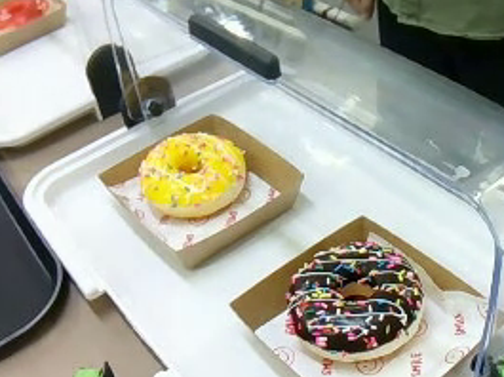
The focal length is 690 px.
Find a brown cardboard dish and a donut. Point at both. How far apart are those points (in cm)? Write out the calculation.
Brown cardboard dish: pixel (263, 164), depth ≈ 60.4 cm
Donut: pixel (356, 297), depth ≈ 45.6 cm
Difference in the image plane ≈ 11.9 cm
Depth difference = 60.4 − 45.6 = 14.8 cm
Distance = √(difference in the image plane² + depth difference²) = √(11.9² + 14.8²) = 19.0 cm
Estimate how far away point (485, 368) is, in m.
0.386
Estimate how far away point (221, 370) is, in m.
0.460
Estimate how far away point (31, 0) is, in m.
0.906
